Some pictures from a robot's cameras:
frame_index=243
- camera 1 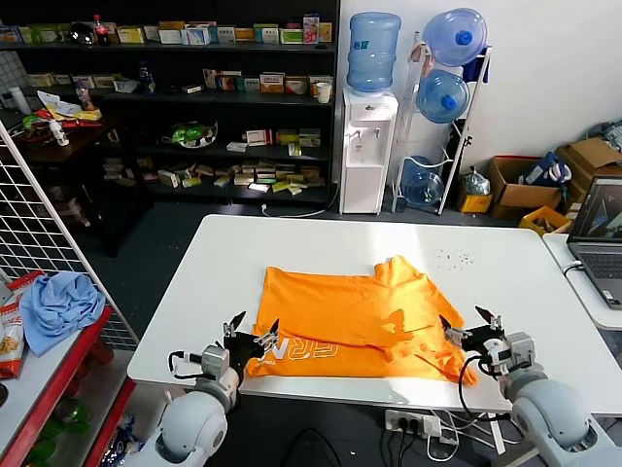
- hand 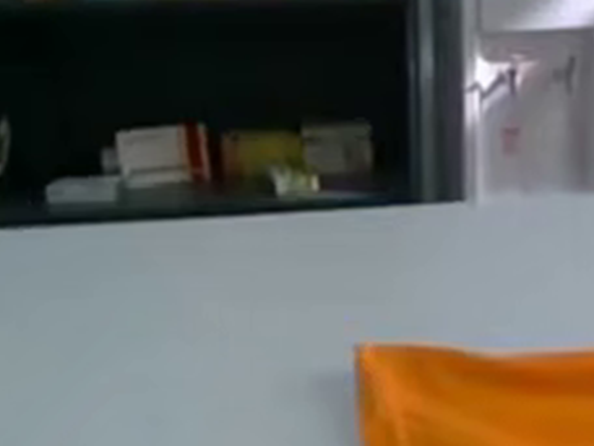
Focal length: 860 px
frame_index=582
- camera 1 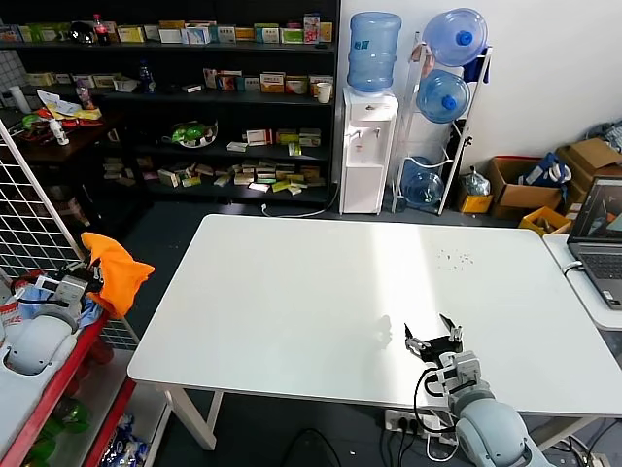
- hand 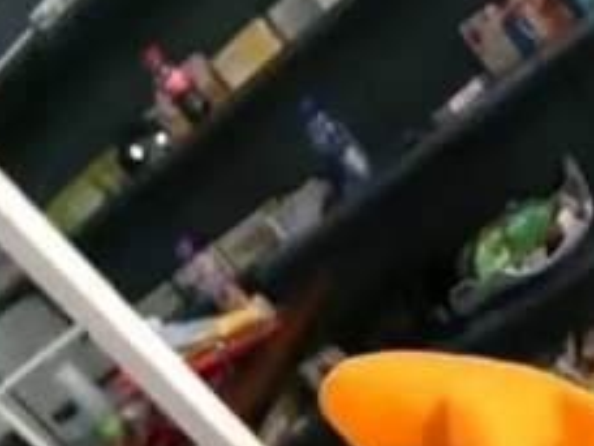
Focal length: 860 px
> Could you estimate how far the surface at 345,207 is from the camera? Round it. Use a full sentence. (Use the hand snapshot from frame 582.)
As far as I can tell, the surface at 345,207 is 6 ft from the camera.
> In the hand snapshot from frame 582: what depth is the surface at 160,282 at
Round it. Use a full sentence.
The estimated depth of the surface at 160,282 from the camera is 7 ft.
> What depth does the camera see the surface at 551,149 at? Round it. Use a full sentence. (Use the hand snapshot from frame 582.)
The z-distance from the camera to the surface at 551,149 is 6 ft.
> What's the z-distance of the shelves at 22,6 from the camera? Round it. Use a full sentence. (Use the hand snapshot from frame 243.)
Measured from the camera, the shelves at 22,6 are 6 ft away.
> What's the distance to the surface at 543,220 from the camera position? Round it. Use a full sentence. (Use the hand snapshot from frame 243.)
Measured from the camera, the surface at 543,220 is 2 ft away.
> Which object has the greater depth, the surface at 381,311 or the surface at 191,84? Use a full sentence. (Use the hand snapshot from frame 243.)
Of the surface at 381,311 and the surface at 191,84, the more distant from the viewpoint is the surface at 191,84.
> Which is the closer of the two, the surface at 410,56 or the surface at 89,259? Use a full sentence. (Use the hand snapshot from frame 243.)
Out of the surface at 410,56 and the surface at 89,259, closest to the camera is the surface at 89,259.
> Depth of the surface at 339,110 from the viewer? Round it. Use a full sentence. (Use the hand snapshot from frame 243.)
In camera coordinates, the surface at 339,110 has a depth of 6 ft.
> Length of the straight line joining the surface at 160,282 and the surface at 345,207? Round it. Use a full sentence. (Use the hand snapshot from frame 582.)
The vector from the surface at 160,282 to the surface at 345,207 has a length of 2 ft.
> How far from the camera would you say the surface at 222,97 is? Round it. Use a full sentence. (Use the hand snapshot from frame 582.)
The distance from the camera to the surface at 222,97 comes out to 6 ft.
